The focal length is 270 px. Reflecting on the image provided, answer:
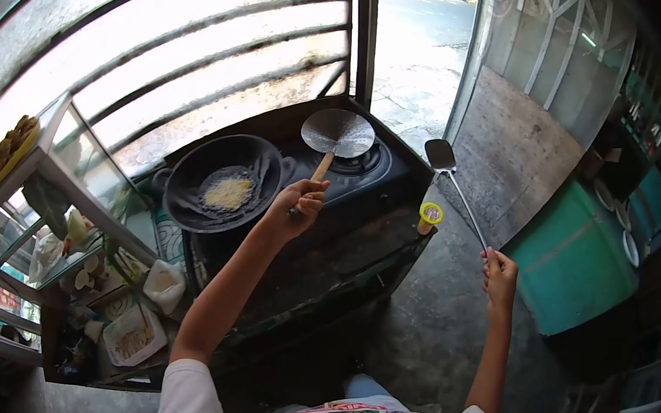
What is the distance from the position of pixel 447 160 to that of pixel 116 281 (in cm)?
107.1

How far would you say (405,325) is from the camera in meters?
1.379

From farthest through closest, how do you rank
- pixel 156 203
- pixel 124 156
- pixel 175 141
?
1. pixel 156 203
2. pixel 175 141
3. pixel 124 156

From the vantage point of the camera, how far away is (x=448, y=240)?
1653 millimetres

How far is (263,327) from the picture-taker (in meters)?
0.673

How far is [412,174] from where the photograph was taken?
860mm

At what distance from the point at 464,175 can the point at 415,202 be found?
0.988 metres

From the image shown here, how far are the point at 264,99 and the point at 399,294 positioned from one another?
4.093ft

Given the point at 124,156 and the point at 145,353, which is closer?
the point at 145,353

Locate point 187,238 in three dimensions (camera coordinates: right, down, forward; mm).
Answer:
(-468, 99, 777)

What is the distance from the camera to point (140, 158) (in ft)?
2.313

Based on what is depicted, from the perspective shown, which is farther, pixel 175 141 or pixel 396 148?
pixel 396 148

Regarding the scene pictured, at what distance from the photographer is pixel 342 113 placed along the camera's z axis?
2.150ft

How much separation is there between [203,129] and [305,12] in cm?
50.7

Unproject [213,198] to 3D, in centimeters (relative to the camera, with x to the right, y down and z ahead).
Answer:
(-34.7, -2.9, 73.7)

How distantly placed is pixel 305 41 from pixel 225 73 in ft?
0.901

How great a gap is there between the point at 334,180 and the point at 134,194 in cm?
93.4

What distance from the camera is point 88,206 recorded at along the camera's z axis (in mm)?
525

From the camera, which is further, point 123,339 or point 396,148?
point 396,148

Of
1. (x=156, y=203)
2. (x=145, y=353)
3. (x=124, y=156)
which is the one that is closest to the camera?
(x=145, y=353)

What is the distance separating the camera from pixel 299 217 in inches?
14.92

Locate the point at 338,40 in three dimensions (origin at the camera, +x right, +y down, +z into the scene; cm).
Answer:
(4.6, -57.4, 78.6)

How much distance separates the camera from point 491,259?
1.302 feet
